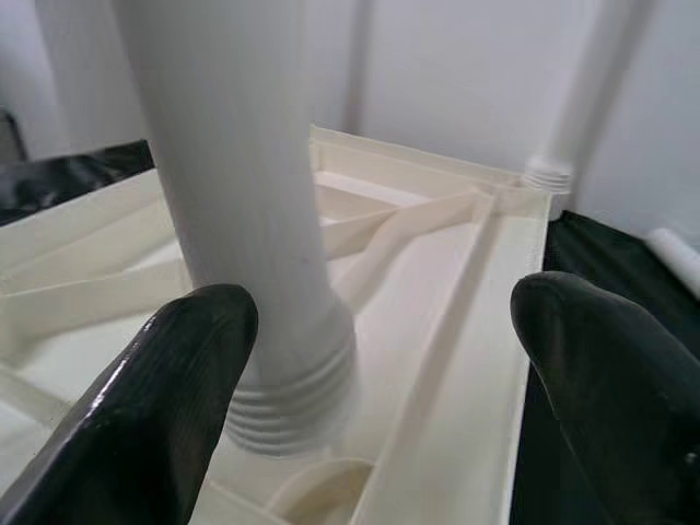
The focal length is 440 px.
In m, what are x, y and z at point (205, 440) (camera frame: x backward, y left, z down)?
(-0.071, 0.023, 0.030)

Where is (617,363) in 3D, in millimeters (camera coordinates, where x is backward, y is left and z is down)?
(-66, -41, 17)

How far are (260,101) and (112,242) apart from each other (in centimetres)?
26.5

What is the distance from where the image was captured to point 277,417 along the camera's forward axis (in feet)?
0.371

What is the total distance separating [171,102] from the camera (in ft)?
0.280

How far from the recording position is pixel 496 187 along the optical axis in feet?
1.411

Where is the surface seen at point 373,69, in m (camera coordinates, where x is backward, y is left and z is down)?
(-0.564, -0.032, -0.238)

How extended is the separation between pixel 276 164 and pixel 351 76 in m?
0.540

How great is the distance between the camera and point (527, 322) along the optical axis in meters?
0.094

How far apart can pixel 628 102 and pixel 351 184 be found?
0.880 ft

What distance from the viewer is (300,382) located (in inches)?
4.54

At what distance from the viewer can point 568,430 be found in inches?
3.12

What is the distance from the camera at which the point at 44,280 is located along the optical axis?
265mm

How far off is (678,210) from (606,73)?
13.8 cm

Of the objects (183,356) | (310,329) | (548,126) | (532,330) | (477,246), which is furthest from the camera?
(548,126)

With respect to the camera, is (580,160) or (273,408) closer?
(273,408)

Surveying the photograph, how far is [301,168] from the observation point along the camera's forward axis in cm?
10.5

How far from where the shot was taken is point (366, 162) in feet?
1.567

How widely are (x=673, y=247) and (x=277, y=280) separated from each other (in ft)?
1.338

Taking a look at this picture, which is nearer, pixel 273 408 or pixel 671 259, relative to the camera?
pixel 273 408

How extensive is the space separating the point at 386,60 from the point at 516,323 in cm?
51.7

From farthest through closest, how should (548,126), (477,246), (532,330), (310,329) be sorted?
(548,126)
(477,246)
(310,329)
(532,330)

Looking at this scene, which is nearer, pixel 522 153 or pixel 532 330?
pixel 532 330
